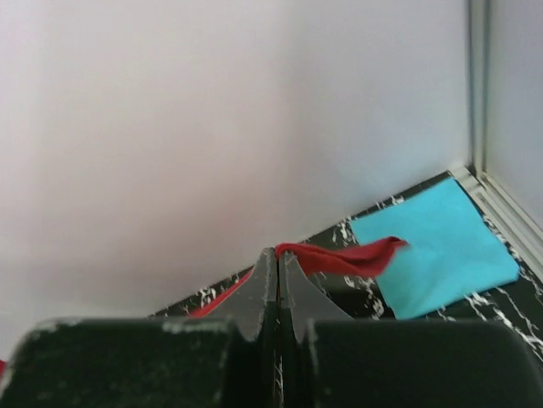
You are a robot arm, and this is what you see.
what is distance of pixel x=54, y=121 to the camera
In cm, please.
It's about 45.9cm away.
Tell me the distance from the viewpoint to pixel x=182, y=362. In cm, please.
Estimated at 3.6cm.
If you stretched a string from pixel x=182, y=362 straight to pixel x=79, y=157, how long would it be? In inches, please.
Just about 21.3in.
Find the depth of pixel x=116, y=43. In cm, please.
Pixel x=116, y=43 sits about 41.0cm away.
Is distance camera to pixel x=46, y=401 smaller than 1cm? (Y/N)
N
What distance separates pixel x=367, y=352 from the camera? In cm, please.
Pixel x=367, y=352 sits about 3.5cm away.
